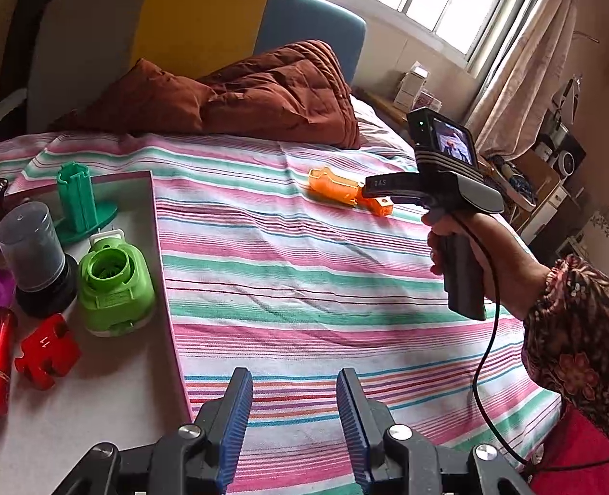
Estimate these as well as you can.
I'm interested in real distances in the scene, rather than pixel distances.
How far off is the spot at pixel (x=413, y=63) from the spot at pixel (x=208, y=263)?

1536 mm

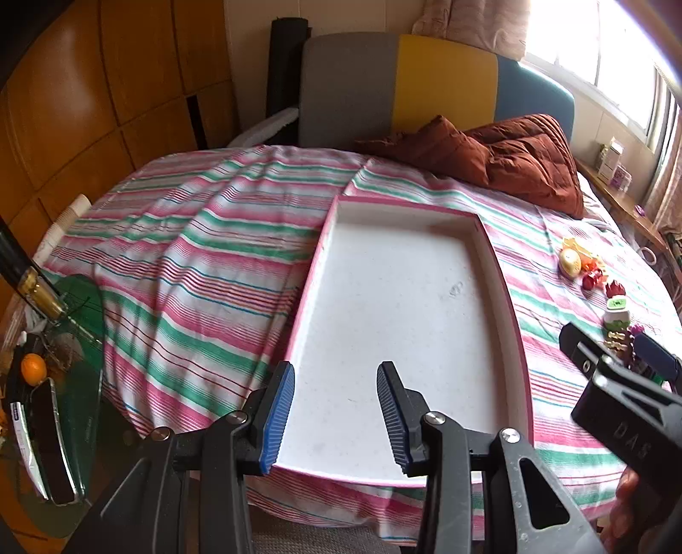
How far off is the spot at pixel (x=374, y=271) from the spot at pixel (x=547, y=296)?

230 mm

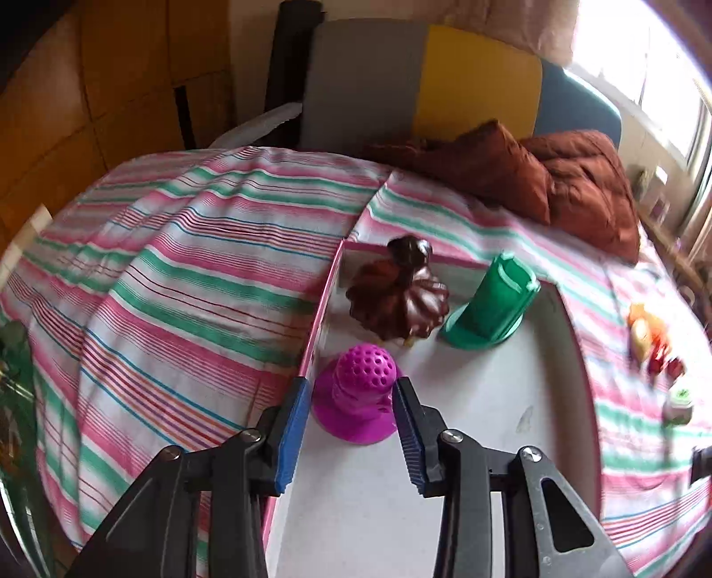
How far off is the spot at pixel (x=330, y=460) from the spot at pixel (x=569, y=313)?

200 mm

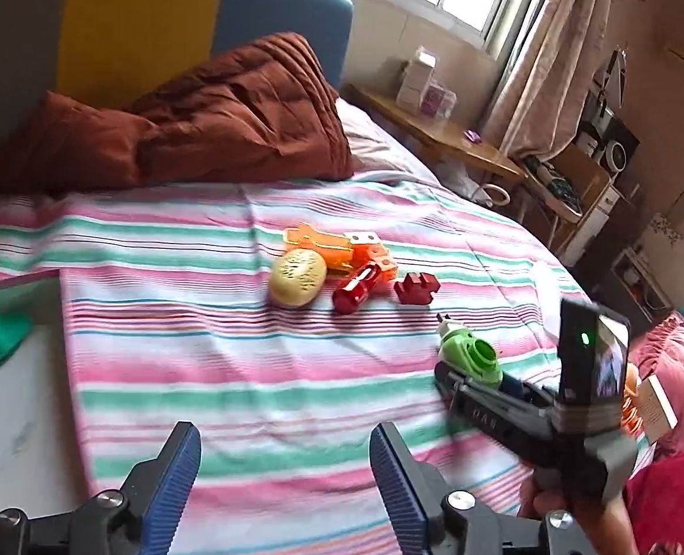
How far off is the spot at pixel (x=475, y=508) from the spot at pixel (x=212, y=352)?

204 mm

